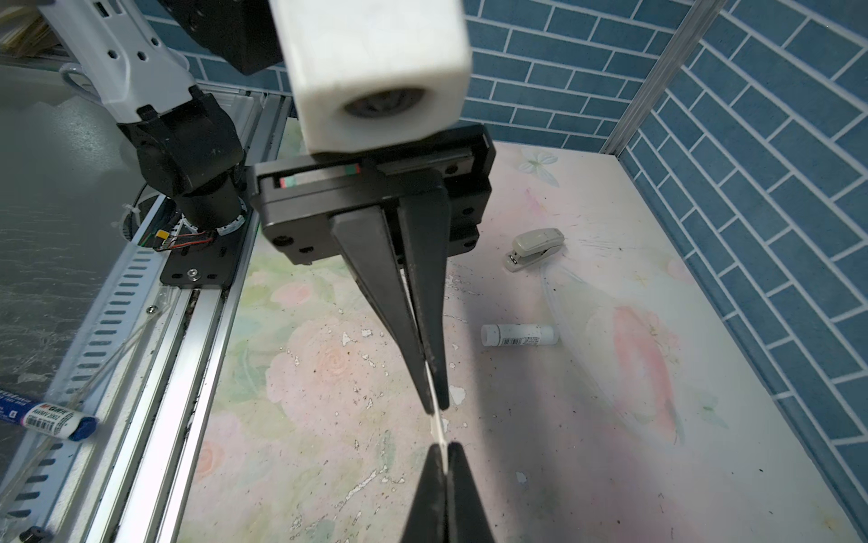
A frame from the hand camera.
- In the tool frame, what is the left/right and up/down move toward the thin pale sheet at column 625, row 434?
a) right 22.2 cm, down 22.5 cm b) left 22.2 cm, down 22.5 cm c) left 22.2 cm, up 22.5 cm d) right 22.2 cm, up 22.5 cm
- a
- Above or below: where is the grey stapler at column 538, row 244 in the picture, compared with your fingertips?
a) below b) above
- b
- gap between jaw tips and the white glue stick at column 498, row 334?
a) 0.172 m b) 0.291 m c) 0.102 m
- b
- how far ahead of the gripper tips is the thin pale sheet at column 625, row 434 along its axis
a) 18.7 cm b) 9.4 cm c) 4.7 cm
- a
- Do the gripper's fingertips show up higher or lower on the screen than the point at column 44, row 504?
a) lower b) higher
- b
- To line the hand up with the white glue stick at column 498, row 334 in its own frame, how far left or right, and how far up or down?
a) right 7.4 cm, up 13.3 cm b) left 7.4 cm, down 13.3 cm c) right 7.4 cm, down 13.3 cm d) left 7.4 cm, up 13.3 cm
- c
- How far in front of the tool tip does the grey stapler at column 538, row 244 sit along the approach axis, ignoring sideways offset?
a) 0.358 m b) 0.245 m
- a
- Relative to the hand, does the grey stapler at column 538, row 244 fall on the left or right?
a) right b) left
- a
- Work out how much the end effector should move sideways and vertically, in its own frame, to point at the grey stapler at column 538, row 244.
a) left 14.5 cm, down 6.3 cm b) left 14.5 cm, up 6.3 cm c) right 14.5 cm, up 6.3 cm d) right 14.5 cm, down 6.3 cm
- d
